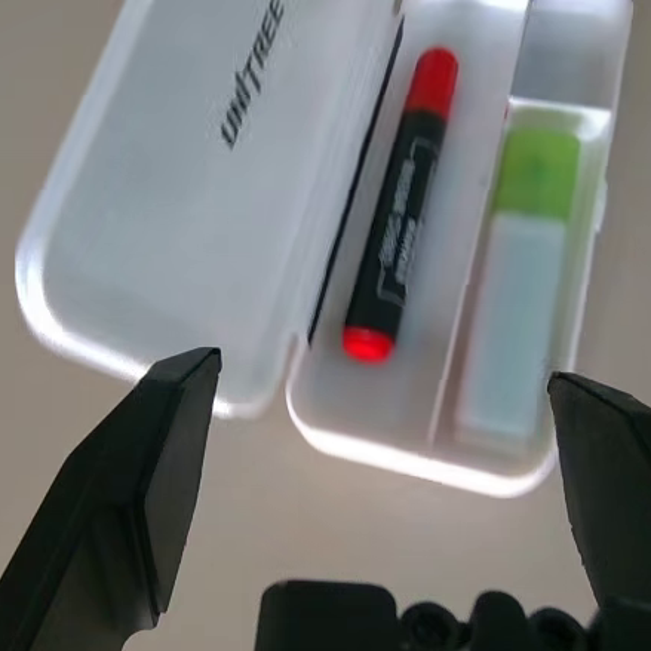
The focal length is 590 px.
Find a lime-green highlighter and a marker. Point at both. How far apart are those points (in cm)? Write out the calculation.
Lime-green highlighter: at (533, 200), depth ≈ 20.3 cm
Marker: at (371, 326), depth ≈ 19.0 cm
Gap across the image ≈ 7.2 cm
Depth gap = 20.3 − 19.0 = 1.3 cm
Straight-line distance = √(gap across the image² + depth gap²) = √(7.2² + 1.3²) = 7.3 cm
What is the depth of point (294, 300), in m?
0.20
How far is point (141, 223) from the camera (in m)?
0.14
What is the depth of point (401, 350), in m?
0.20
